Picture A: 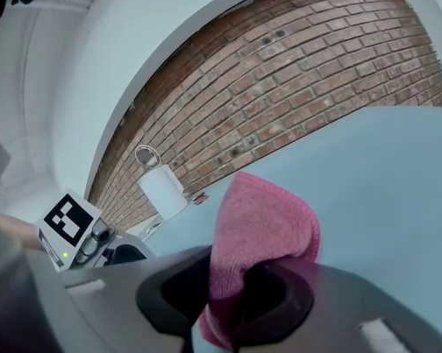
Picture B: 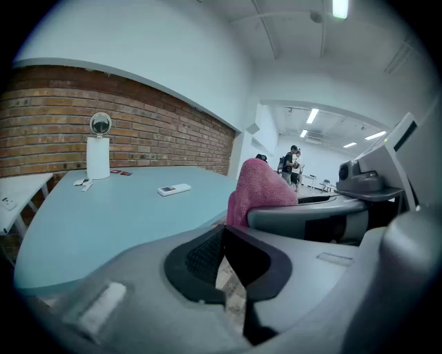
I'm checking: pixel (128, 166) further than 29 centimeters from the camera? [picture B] yes
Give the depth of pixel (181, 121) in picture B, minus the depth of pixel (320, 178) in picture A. 74.5 centimeters
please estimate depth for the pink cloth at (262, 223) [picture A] 8.8 centimeters
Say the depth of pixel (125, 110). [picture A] 66.4 centimeters
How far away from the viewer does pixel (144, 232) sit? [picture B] 20.6 centimeters
